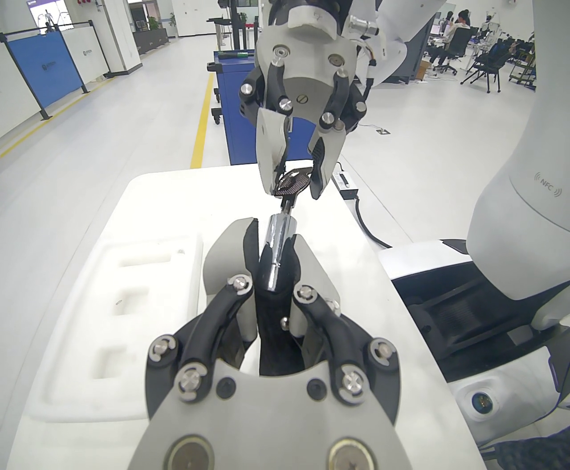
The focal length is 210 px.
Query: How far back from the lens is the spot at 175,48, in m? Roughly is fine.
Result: 5.65
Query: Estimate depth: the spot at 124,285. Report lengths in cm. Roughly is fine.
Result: 36
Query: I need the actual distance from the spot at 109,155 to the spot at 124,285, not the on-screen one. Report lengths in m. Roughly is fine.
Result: 2.33
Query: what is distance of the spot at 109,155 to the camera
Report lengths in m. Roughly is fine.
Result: 2.02
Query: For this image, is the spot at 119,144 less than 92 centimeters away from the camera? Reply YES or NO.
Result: NO
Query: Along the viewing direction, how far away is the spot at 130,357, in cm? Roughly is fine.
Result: 27
